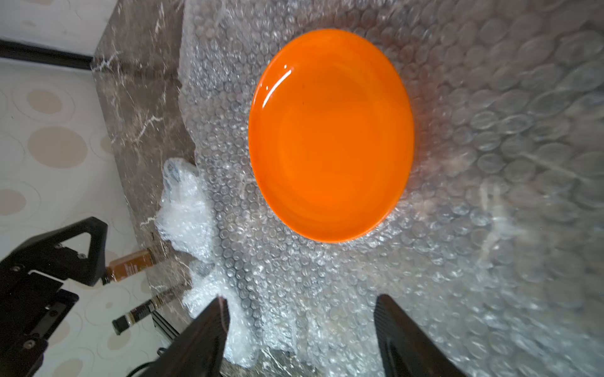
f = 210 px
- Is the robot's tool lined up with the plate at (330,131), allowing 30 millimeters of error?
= nope
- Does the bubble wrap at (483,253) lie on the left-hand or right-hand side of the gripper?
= right
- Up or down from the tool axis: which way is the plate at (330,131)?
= up
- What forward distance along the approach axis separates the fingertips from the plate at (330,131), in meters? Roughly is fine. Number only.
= 0.11
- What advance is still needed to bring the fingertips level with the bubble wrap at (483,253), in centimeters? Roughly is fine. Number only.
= 4
